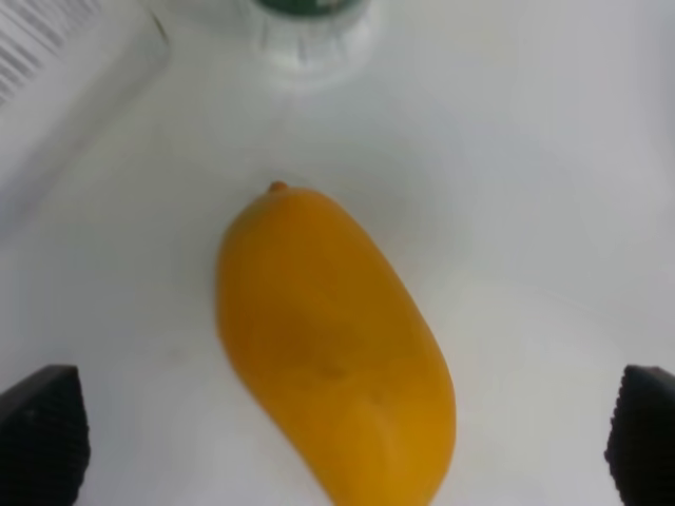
Comparing the spot at pixel column 581, row 80 with the mango at column 334, row 344, the object at greater depth is the spot at pixel column 581, row 80.
Given the spot at pixel column 213, row 137 and the spot at pixel column 410, row 368, the farther one from the lens is the spot at pixel column 213, row 137.
Relative to the camera, the spot at pixel column 196, row 21 sits at a depth of 10.7 inches.
As far as I can tell, the spot at pixel column 342, row 55 is 10.8 inches from the camera.
The spot at pixel column 165, row 412 has a depth from the camera of 9.7 inches.
The range from the camera to the spot at pixel column 224, row 35 is 10.7 inches.
The distance separating the spot at pixel column 224, row 35 and the mango at column 334, row 344 is roughly 5.8 inches.
Taking depth into account, the spot at pixel column 213, row 137 and the spot at pixel column 165, row 412 are 4.4 inches apart.
